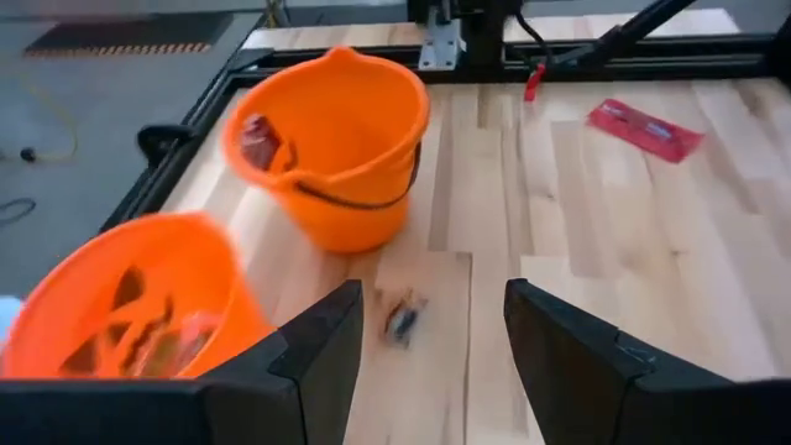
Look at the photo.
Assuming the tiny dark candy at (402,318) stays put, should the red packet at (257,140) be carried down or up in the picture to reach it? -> Down.
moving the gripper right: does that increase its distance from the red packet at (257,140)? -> Yes.
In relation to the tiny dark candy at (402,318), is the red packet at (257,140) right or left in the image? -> Left.
